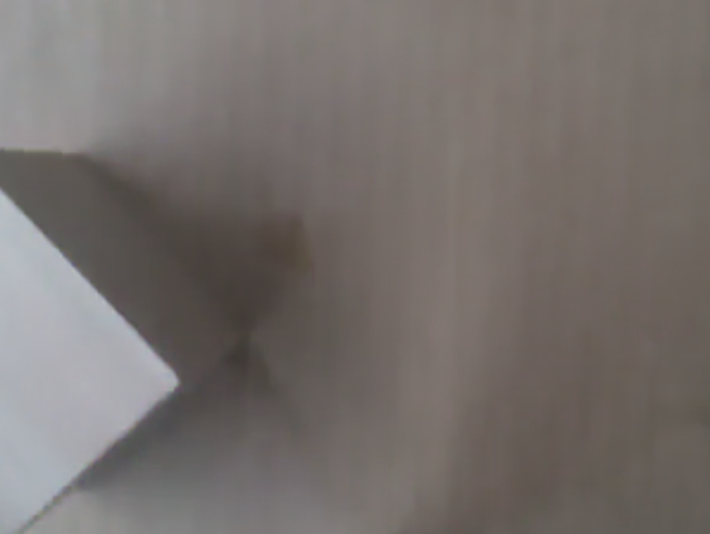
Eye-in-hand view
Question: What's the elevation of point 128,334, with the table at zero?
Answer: 6.1 cm

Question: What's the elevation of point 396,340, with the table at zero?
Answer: 0.0 cm

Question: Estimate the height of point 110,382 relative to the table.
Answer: 6.1 cm

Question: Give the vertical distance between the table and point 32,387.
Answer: 6.1 cm

